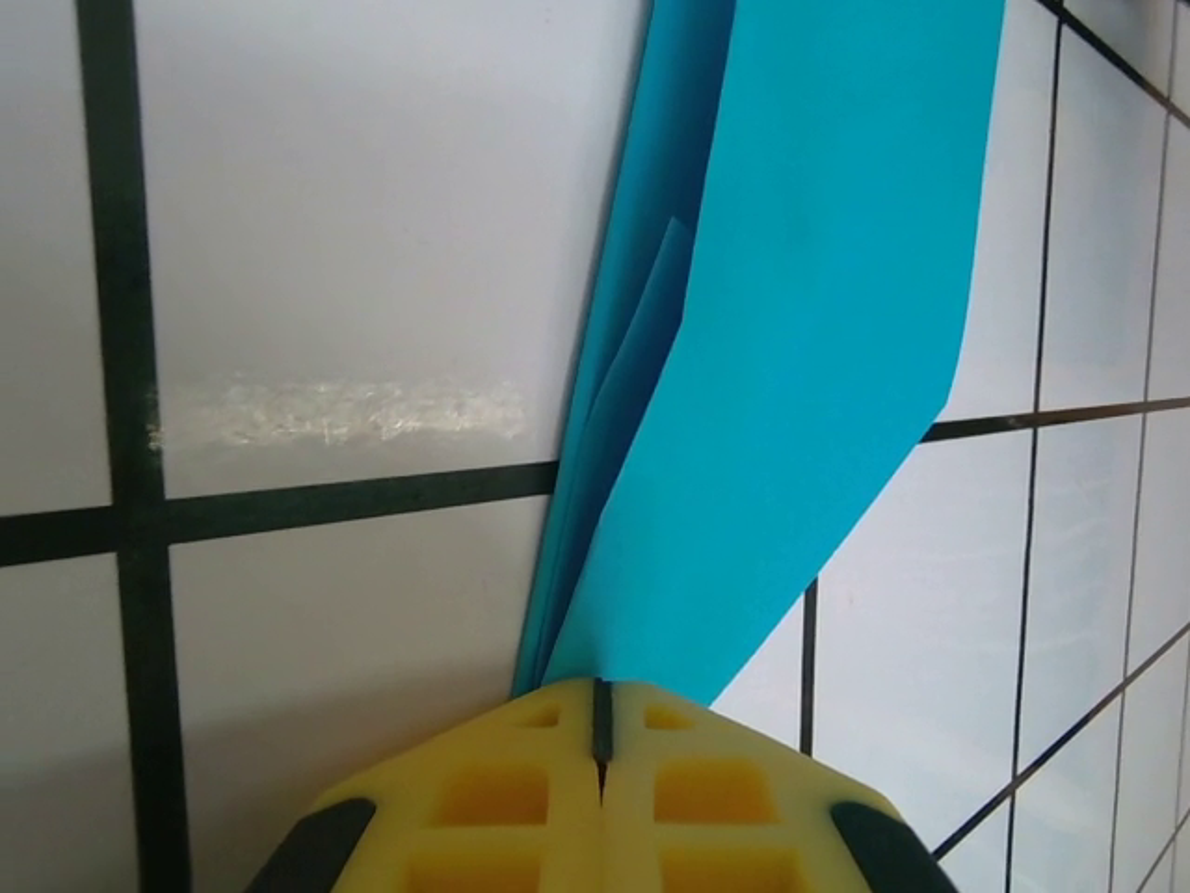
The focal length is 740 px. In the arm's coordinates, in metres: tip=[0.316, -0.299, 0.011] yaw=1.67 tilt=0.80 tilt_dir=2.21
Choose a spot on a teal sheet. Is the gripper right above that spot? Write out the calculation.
Teal sheet: pixel (720, 479)
Going straight down, the gripper lands at: (583, 709)
Offset right in the picture ≈ 0.024 m
Offset up in the picture ≈ 0.029 m
Picture right, in the arm's axes = (cos(yaw), sin(yaw)) = (cos(1.67), sin(1.67)) = (-0.099, 0.995)
Picture up, in the arm's axes = (-sin(yaw), cos(yaw)) = (-0.995, -0.099)
Move = offset right × picture right + offset up × picture up = 0.024 × (-0.099, 0.995) + 0.029 × (-0.995, -0.099) = (-0.031, 0.021) m
New position = tip + move = (0.316, -0.299) + (-0.031, 0.021) = (0.285, -0.278) m
Distance to move = √((-0.031)² + 0.021²) = 0.037 m
Lined up (within 0.02 m)? 0.037 ≥ 0.02, so no
